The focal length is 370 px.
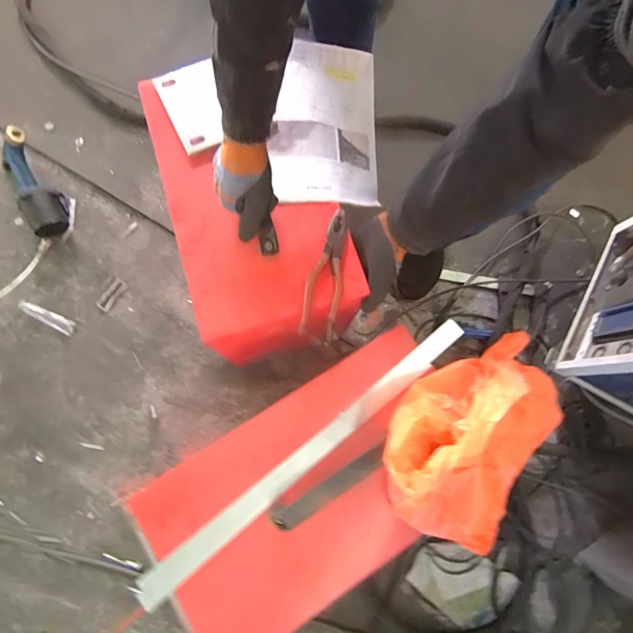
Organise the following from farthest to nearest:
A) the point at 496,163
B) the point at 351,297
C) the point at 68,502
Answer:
the point at 68,502
the point at 351,297
the point at 496,163

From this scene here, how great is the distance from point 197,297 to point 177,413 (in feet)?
1.408

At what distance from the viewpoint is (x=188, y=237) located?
1.766ft

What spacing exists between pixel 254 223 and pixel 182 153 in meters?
0.194

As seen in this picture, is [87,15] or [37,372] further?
[87,15]

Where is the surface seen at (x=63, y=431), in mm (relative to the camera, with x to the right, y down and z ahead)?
(-569, 259, 844)

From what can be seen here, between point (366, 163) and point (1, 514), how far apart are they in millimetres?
1032

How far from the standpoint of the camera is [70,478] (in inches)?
32.28

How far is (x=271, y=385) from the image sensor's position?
0.859 m

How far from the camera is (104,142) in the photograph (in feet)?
3.274

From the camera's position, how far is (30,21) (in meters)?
1.013

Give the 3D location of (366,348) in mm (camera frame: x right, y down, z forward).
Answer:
(73, 47, 545)

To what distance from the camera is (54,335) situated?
90.0 centimetres

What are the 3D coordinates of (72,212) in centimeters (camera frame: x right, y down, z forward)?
(-60.6, -25.8, 93.2)

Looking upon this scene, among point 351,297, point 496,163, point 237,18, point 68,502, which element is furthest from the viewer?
point 68,502

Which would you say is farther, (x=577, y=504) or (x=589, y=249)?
(x=589, y=249)

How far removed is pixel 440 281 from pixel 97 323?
82.9cm

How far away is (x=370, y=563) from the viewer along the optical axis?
49.0cm

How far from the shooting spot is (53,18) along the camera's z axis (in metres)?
1.026

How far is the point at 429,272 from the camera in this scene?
2.992 ft

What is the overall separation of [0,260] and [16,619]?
789mm

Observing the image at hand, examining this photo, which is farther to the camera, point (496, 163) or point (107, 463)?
point (107, 463)

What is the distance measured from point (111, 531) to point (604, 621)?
1.061 metres
